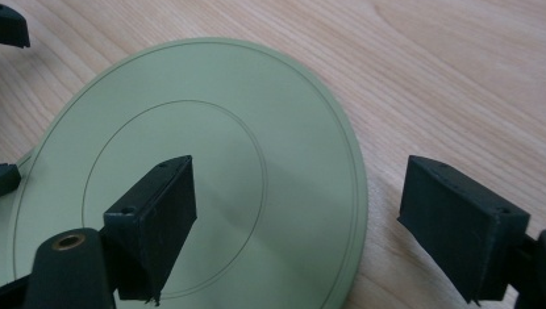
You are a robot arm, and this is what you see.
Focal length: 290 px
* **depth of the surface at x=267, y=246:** 11.0 cm
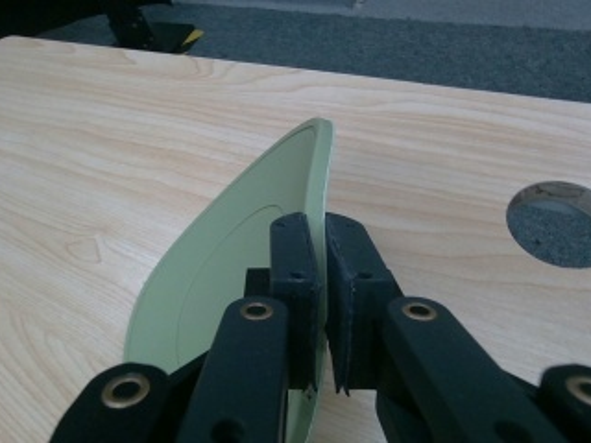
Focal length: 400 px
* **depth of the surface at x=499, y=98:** 25.0 cm
